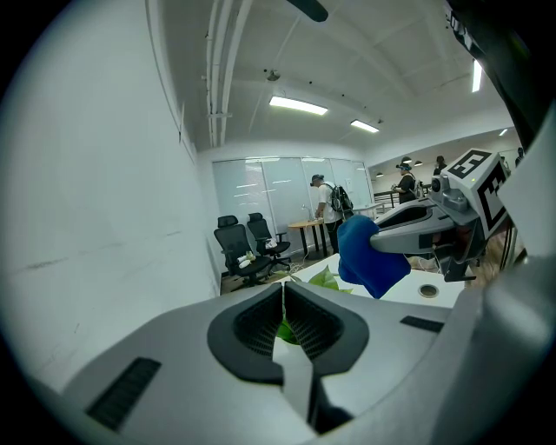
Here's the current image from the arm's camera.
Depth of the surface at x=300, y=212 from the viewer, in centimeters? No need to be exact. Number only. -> 323
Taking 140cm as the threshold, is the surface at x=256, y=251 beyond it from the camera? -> yes
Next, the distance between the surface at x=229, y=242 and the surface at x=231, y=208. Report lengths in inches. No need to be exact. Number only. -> 36
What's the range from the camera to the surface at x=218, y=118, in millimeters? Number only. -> 1853
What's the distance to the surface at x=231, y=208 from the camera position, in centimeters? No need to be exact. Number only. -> 263
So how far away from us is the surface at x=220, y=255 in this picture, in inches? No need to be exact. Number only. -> 97
